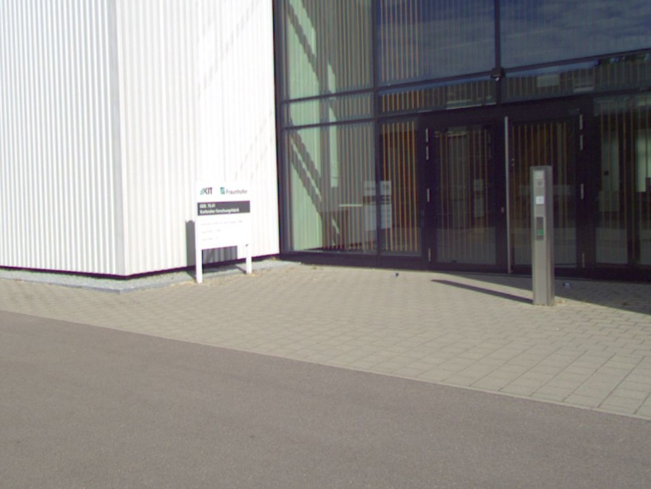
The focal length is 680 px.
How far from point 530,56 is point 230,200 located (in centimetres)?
493

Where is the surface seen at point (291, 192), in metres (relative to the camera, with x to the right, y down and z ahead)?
(-0.70, -0.99, 13.30)

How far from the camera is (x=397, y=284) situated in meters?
9.63

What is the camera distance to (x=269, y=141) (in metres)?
12.8

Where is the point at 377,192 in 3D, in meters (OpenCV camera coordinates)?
(0.87, -0.88, 12.00)

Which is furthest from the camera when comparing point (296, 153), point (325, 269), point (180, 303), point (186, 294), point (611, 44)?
point (296, 153)

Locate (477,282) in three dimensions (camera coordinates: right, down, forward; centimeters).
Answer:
(207, 50, 986)

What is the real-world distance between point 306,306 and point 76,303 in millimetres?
2989

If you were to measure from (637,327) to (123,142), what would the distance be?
6.94 meters

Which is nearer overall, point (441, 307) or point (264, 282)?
point (441, 307)

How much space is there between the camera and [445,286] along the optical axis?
375 inches

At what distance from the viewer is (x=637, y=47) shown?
9431 millimetres

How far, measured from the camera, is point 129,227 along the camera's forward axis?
32.4ft

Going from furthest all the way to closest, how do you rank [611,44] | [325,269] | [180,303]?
[325,269] → [611,44] → [180,303]

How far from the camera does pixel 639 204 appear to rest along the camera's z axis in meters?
11.9

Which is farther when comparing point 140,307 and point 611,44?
point 611,44

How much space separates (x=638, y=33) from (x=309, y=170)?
6385 millimetres

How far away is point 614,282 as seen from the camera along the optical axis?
31.4 feet

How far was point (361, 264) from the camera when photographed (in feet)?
39.7

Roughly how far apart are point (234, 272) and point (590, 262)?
536 cm

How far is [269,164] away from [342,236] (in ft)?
9.76

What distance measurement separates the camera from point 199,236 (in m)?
10.1

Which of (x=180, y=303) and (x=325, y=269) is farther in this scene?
(x=325, y=269)
